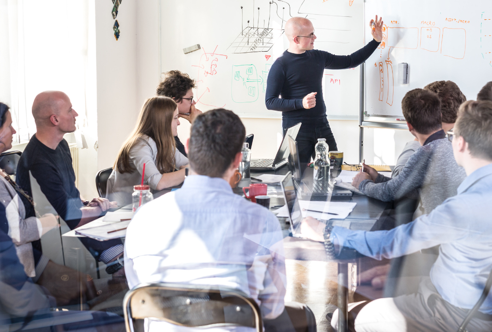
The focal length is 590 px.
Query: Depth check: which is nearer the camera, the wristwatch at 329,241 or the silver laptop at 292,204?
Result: wristwatch
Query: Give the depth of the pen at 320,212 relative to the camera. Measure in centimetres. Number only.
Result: 227.5
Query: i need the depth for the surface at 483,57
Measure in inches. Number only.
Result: 135.6
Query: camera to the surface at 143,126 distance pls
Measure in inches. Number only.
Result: 116.0
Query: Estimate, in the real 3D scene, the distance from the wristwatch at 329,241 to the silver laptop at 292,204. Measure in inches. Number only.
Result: 15.8
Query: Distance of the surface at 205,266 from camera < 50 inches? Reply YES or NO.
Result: NO
